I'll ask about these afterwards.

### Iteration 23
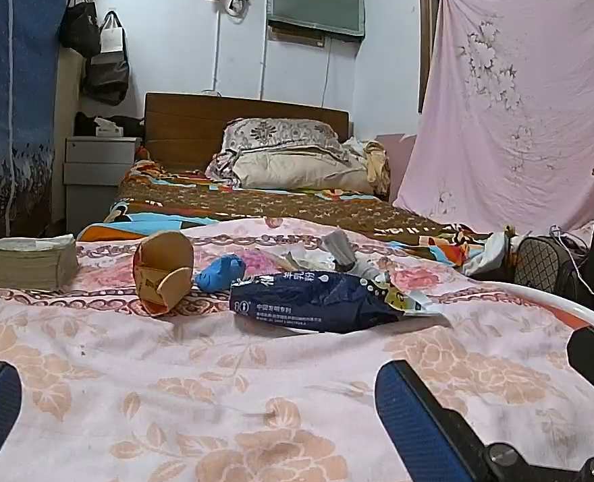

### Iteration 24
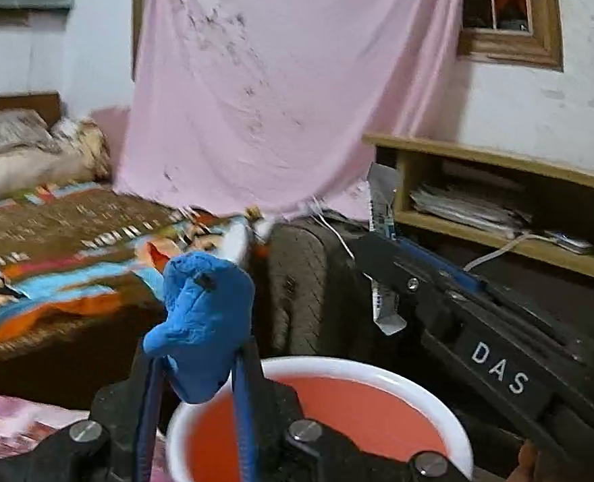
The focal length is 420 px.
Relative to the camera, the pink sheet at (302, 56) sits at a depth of 120cm.
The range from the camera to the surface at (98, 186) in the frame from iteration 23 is 213cm.
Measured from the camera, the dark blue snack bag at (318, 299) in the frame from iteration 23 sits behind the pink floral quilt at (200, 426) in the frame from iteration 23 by 11cm.
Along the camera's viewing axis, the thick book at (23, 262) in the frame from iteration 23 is 29cm out.
